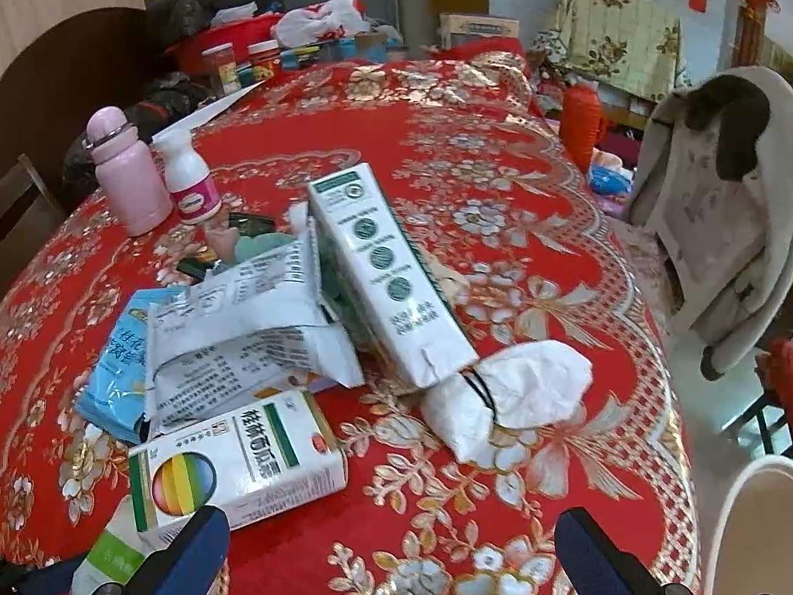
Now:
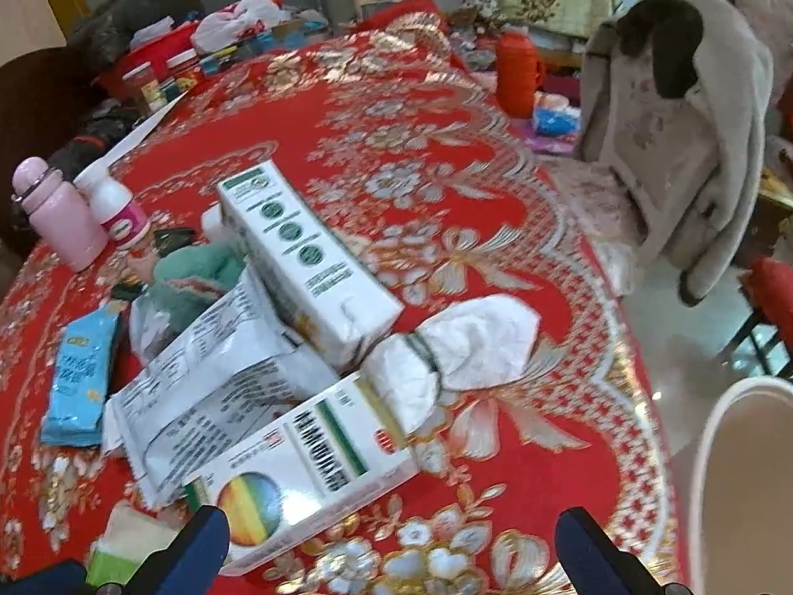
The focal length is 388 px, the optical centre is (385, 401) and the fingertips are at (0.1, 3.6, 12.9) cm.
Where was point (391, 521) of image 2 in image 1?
[468, 545]
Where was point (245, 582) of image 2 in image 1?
[308, 590]
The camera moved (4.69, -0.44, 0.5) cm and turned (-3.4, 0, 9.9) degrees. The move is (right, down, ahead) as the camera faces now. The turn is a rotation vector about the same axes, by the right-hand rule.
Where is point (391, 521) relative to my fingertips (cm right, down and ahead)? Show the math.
Match in image 1: (468, 545)
Lens distortion: small
With the camera's turn undone = (468, 545) rotated by (3.4, 0, -9.9) degrees = (488, 503)
Disparity in x = 488 - 391 = 97 px
Pixels from centre = 488 - 385 = 103 px
Depth = (focal length * move right - pixels from centre * move ahead) / disparity = (388 * 4.69 - 103 * 0.5) / 97 = (1819.72 - 51.5) / 97 = 1768.22 / 97 = 18.2 cm
Right of the camera ~ 0.3 cm
Down from the camera ~ 5.8 cm
From the fingertips = (right, down, depth) - fingertips = (0.3, 5.8, 18.2) - (0.1, 3.6, 12.9) = (0.2, 2.2, 5.3) cm
If I closed now, would that point be between the fingertips? no
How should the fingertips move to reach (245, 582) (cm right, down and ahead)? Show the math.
Match in image 1: (308, 590)
Lens distortion: too large to triangulate
Depth by eye ~ 16.8 cm
Right of the camera ~ -7.0 cm
Down from the camera ~ 9.0 cm
From the fingertips = (right, down, depth) - fingertips = (-7.0, 9.0, 16.8) - (0.1, 3.6, 12.9) = (-7.1, 5.4, 3.9) cm
If I closed now, would that point be between the fingertips? no
